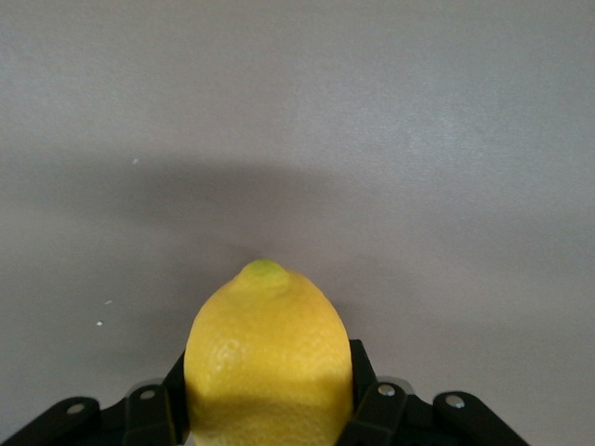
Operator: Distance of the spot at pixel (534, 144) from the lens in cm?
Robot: about 18.4 cm
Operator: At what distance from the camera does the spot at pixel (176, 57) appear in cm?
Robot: about 18.1 cm
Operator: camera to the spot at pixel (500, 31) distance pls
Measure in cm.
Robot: about 17.5 cm
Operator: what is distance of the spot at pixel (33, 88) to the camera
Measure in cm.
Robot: about 18.6 cm
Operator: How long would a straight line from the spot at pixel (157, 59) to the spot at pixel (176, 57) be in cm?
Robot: about 1.0 cm
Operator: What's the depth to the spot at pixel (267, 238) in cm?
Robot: about 19.7 cm
